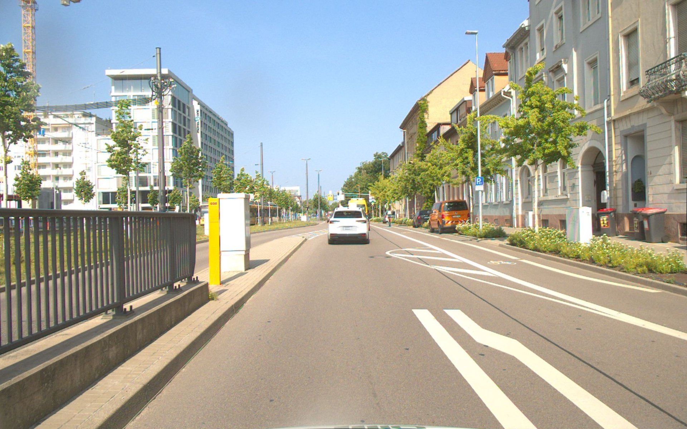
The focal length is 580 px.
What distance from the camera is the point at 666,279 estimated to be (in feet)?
39.9

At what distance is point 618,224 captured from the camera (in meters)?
23.2

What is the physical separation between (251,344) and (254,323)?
119 centimetres

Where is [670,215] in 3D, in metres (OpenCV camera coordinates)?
(10.88, 0.14, 19.56)

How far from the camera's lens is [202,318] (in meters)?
7.53

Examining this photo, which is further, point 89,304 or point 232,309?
point 232,309

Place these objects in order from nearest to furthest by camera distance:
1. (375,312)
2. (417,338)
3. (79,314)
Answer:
(79,314) < (417,338) < (375,312)

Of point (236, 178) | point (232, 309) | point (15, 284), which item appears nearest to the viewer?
point (15, 284)

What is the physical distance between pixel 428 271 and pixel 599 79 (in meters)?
15.0

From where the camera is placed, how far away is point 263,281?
12.1m

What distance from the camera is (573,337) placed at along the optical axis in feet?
24.3

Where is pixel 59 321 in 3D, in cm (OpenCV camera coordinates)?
(-223, 81, 443)

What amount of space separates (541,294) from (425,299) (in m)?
2.51

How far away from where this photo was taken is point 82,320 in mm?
4791

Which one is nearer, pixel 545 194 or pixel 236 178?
pixel 545 194

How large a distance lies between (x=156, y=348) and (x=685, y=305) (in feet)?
28.6

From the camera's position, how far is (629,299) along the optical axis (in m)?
10.4

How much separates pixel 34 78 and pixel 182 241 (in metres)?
11.2

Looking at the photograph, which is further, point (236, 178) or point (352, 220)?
point (236, 178)

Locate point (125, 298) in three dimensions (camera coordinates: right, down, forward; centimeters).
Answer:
(-222, 83, 573)

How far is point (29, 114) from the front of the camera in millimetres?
16369

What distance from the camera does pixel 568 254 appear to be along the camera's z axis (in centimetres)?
1740

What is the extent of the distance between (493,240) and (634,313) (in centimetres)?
1801
